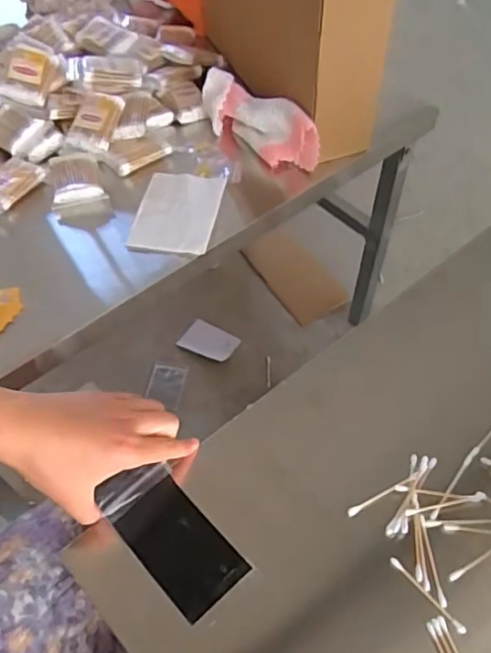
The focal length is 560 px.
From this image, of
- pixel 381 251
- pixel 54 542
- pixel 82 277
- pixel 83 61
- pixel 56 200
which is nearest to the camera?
pixel 54 542

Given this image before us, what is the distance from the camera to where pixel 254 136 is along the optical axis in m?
0.764

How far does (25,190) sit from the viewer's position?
713 mm

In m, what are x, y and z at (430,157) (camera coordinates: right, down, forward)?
(0.464, -0.412, 1.459)

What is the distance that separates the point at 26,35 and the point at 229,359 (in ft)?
1.980

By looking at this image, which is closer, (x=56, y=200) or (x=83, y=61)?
(x=56, y=200)

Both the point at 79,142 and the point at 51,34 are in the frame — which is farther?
the point at 51,34

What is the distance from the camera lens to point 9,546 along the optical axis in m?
0.447

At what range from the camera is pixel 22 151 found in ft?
2.443

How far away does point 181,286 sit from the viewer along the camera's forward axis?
1.282m

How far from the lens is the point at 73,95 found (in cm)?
78.3

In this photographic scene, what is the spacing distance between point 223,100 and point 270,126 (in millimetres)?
70

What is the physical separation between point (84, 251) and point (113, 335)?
0.533m

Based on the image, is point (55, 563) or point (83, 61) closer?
point (55, 563)

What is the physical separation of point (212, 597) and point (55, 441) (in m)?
0.162

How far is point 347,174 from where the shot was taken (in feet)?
2.554

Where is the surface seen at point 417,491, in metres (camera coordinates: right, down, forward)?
(0.143, 0.138, 0.448)

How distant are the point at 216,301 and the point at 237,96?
57.7 centimetres

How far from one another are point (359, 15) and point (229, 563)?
581 mm

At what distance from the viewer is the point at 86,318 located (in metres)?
0.596

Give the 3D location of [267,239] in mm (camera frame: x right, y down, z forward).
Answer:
(51, -184, 1291)

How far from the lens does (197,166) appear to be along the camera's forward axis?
743mm

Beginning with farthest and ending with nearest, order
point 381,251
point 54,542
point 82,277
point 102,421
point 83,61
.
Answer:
1. point 381,251
2. point 83,61
3. point 82,277
4. point 54,542
5. point 102,421
